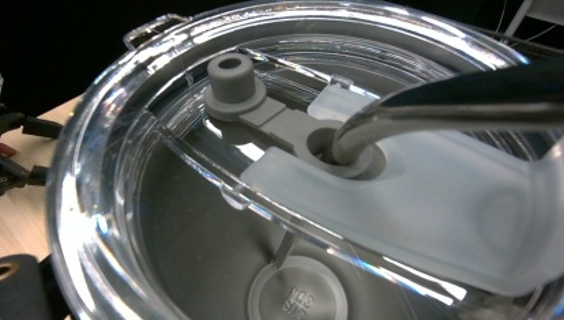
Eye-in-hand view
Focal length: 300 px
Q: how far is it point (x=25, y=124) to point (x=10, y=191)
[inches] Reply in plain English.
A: I'd say 3.4 inches.
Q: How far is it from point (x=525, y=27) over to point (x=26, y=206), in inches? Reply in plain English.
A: It comes to 92.5 inches.
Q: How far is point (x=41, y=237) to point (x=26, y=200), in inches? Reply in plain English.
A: ~2.4 inches
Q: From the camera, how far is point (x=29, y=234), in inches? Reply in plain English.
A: Its depth is about 12.6 inches.
